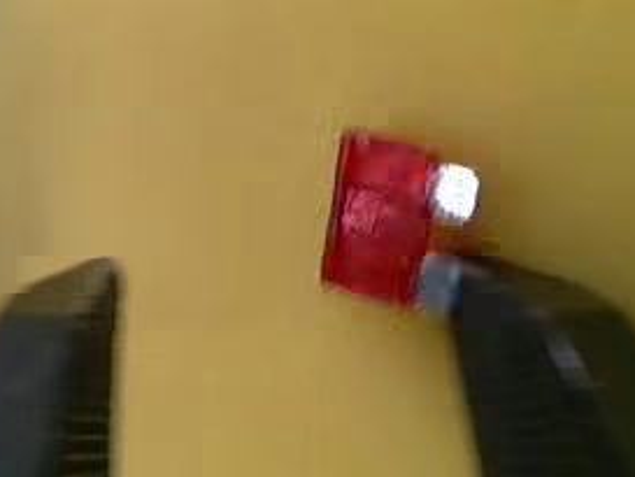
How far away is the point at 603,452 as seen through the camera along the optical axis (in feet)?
0.224

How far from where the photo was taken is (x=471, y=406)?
0.092 meters

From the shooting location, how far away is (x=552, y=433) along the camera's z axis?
75 mm

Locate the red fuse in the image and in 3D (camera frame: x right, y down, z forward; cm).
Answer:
[387,217], at (0.7, -0.2, 9.6)

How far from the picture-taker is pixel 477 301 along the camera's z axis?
3.51 inches

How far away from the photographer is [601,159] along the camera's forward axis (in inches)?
3.64

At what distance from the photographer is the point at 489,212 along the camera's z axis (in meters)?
0.099

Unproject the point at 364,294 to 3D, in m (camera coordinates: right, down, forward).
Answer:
(0.005, 0.006, 0.099)

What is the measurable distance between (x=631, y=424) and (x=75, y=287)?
0.050 m

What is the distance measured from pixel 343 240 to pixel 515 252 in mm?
18

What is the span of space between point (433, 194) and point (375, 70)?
1.9cm

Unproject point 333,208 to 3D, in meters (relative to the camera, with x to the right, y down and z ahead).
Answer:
(0.001, -0.003, 0.100)

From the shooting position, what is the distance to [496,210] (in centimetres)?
9.9

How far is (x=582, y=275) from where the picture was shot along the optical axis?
9.5cm
